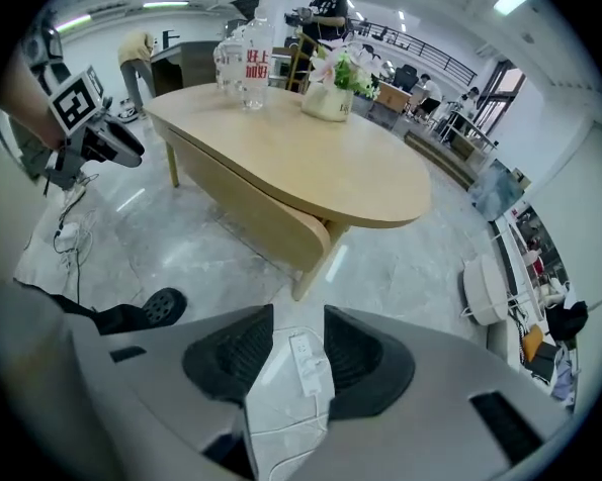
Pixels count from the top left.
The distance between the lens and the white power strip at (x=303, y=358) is 40.3 cm.
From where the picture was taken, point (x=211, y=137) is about 17.6 cm away.
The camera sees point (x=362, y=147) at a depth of 24.7 cm.
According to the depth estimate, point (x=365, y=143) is 26.1 cm from the camera.
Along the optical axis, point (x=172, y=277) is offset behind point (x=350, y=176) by 28.0 cm.
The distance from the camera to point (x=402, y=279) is 64.7 cm.
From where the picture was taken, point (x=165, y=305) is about 35.9 cm away.
